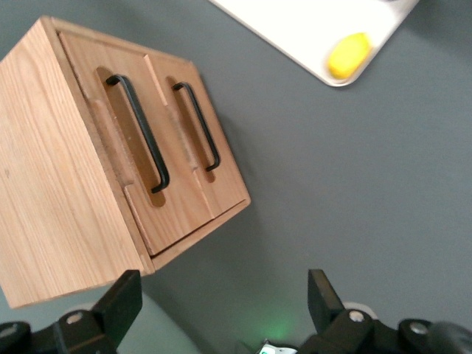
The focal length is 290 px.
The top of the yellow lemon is 0.041 m above the tabletop.
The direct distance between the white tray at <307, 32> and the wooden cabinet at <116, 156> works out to 0.409 m.
